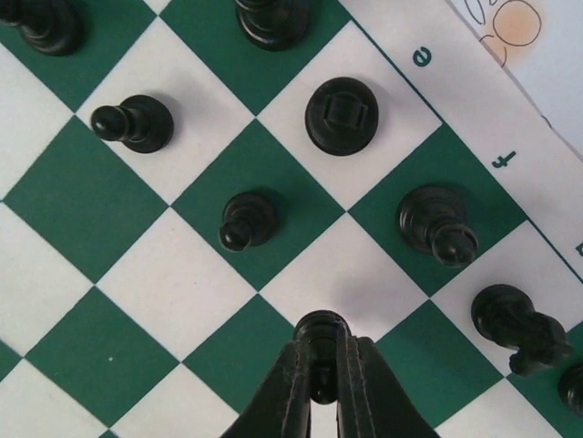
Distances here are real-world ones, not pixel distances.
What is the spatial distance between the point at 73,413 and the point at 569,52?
0.627 feet

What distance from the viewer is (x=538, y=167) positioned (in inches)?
4.10

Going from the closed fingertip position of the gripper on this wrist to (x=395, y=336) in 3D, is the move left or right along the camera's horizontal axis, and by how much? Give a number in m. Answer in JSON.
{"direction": "right", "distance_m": 0.023}

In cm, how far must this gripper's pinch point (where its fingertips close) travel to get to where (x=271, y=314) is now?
3.3

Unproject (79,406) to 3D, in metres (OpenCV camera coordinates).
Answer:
(-0.072, 0.064, 0.139)

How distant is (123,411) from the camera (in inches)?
5.41

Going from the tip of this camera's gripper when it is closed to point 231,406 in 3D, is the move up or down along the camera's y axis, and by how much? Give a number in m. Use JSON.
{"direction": "down", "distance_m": 0.028}

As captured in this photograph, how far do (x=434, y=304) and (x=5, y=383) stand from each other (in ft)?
0.480

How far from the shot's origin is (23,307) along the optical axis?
133 mm

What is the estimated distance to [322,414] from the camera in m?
0.129

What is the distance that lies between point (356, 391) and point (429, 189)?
0.196ft

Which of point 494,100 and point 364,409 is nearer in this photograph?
point 364,409

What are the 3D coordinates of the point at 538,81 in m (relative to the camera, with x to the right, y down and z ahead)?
(0.067, -0.037, 0.101)

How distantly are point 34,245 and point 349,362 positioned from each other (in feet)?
0.349

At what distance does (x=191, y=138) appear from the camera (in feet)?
0.375

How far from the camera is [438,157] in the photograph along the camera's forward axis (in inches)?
4.21

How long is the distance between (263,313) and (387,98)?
2.91 inches

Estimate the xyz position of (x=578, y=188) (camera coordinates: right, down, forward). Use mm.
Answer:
(82, -9, 104)

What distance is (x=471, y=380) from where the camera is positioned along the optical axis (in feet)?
0.394

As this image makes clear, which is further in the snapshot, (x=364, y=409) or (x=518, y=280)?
(x=518, y=280)

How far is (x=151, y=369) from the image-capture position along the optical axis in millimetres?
132

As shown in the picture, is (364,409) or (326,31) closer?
(364,409)

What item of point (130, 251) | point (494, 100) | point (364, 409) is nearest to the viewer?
point (364, 409)

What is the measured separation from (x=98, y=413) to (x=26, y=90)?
10.6 cm

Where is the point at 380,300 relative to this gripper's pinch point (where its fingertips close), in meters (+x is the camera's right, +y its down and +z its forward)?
(0.018, -0.010, 0.023)

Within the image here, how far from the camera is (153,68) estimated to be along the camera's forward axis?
111 mm

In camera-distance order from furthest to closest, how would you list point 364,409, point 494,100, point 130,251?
point 130,251
point 494,100
point 364,409
